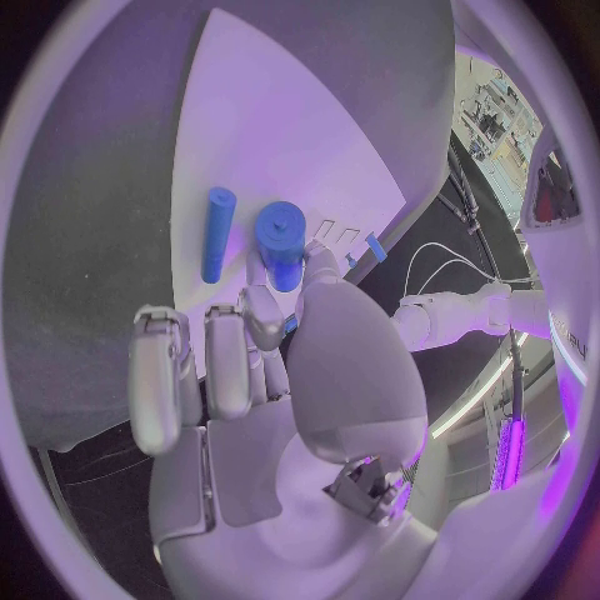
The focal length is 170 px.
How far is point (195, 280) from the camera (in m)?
0.11
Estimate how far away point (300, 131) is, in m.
0.07
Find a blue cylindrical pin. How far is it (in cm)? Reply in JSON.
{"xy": [221, 203], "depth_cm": 6.9}
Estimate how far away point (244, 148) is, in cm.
6.6
